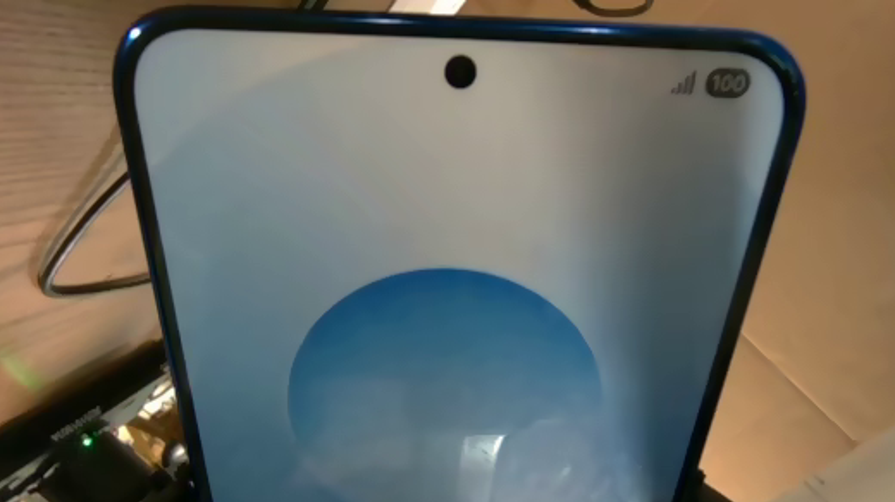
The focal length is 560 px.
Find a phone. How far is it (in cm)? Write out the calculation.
Location: (458, 198)
Opposite edges: (161, 312), (742, 316)
Size in the image = sqrt((742 - 161)^2 + (316 - 312)^2) = 581 px
Real size ≈ 8.1 cm
Depth = focal length * real size / size in the image = 560 * 8.1 / 581 = 7.8 cm
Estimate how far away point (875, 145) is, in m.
0.668
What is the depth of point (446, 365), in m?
0.081
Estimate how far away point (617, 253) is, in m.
0.074
